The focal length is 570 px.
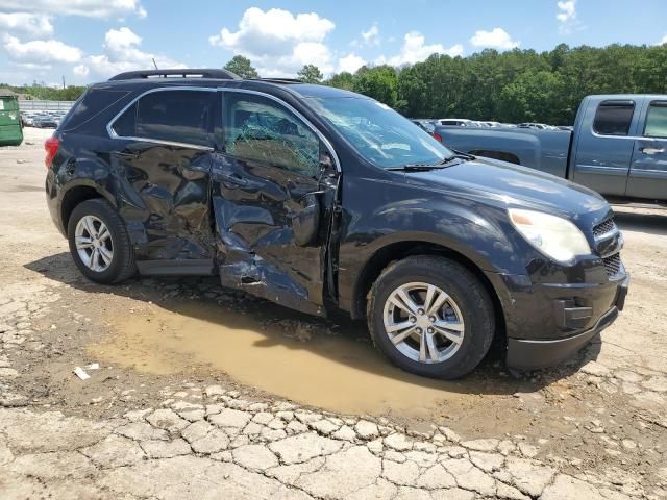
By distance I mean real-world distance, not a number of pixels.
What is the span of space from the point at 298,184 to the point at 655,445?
2.62 meters

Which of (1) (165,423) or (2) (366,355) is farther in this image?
(2) (366,355)

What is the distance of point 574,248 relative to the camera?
3359 mm

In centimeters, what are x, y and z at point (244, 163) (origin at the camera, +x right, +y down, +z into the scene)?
(-67, -65, 426)

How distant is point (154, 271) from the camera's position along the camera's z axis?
491 centimetres

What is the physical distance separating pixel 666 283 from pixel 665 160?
355 centimetres

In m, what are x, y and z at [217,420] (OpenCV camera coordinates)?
(-0.64, 0.94, 3.16)

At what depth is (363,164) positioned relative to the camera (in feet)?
12.4

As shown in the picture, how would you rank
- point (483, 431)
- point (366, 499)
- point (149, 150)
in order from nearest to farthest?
point (366, 499)
point (483, 431)
point (149, 150)

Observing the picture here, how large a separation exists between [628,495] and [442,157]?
2650 mm

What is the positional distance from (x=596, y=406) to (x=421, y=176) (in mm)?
1740

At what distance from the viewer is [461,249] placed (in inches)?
133

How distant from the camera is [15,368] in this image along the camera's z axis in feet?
12.3

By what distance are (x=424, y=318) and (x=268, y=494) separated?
1471mm

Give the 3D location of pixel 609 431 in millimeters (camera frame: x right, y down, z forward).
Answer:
(1498, 988, 3094)

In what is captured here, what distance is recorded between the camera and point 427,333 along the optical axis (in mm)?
3570

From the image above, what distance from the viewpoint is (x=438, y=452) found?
290 centimetres

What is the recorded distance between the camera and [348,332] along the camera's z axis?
4344 millimetres

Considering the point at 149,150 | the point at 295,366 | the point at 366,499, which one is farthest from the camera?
the point at 149,150

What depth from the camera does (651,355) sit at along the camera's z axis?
13.2ft

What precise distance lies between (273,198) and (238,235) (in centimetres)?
45

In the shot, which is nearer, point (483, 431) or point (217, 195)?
point (483, 431)

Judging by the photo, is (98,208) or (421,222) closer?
(421,222)
